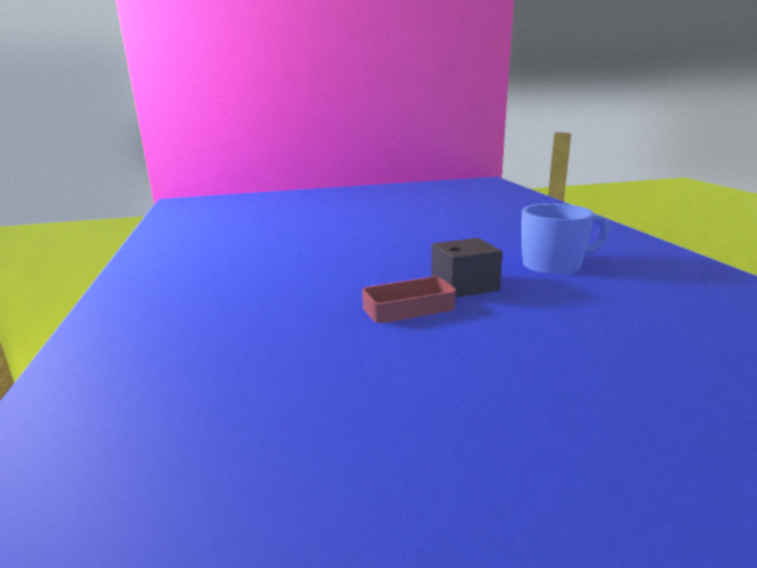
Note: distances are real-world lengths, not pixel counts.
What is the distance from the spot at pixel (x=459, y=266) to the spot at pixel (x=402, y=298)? 3 inches.
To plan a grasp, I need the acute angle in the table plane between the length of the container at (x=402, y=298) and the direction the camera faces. 70°.
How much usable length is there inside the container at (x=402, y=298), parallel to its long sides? 3 inches.
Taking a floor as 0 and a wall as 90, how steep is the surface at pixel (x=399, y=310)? 90°.
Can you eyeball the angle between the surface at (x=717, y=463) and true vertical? 90°.
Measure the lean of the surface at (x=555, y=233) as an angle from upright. 3°.
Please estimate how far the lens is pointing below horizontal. 22°.
